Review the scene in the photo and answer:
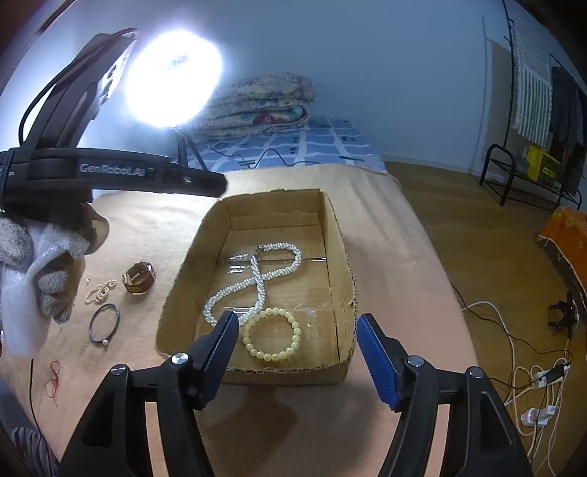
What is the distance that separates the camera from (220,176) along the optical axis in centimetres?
15.5

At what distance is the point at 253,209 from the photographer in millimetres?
353

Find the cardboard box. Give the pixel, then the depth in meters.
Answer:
(336, 235), 0.261 meters

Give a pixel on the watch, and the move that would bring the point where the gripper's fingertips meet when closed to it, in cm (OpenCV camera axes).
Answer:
(139, 277), offset (-24.1, -0.2, 16.2)

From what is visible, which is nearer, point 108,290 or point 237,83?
point 108,290

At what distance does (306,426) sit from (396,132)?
1.802 meters

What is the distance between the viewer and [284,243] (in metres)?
0.317

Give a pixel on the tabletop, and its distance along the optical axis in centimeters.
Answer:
(396, 264), 29.9 centimeters

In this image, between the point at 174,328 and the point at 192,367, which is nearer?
the point at 192,367

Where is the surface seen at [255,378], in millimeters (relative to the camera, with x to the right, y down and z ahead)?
(-31, 98, 159)

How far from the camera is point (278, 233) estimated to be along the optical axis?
0.355 m

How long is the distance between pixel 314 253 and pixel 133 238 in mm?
383

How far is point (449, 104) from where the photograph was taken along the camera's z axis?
3.693ft

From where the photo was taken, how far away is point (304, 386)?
0.188 meters

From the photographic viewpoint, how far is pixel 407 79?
1081 mm

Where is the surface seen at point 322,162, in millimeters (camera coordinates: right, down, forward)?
(83, -276, 631)

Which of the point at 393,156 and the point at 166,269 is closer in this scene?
the point at 166,269

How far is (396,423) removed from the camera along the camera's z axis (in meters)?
0.150

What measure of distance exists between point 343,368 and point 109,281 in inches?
15.55

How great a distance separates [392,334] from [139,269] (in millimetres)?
377
